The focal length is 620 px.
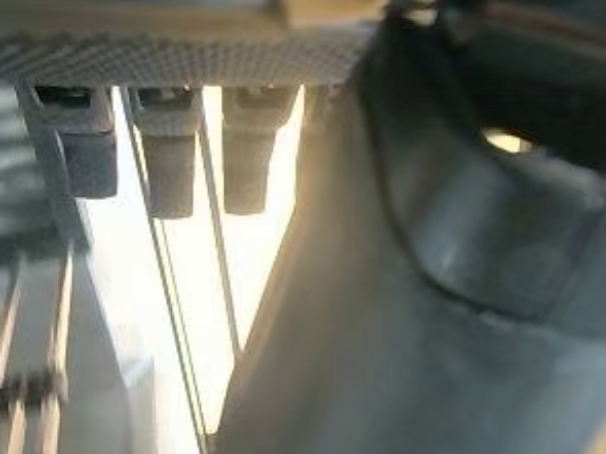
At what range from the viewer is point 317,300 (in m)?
0.06

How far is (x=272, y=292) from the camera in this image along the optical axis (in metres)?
0.06

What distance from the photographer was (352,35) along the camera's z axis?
81 millimetres

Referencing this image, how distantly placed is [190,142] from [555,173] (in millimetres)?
114

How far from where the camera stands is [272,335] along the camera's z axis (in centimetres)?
6.2

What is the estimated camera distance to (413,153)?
0.05 metres

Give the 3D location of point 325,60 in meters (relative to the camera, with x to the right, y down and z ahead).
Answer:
(0.003, -0.022, 0.085)

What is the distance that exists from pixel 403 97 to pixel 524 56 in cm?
1.4

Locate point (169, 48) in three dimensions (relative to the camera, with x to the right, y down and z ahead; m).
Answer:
(-0.018, -0.023, 0.082)

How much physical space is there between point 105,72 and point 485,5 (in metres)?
0.06

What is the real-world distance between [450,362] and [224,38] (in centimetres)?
3.9

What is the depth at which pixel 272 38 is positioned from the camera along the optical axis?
0.07 m

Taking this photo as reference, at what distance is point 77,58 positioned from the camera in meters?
0.08

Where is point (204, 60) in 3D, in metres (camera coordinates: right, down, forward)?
(-0.014, -0.023, 0.087)

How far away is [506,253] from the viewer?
0.157ft

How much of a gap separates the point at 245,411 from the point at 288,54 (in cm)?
4.6

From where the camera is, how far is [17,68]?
84 millimetres
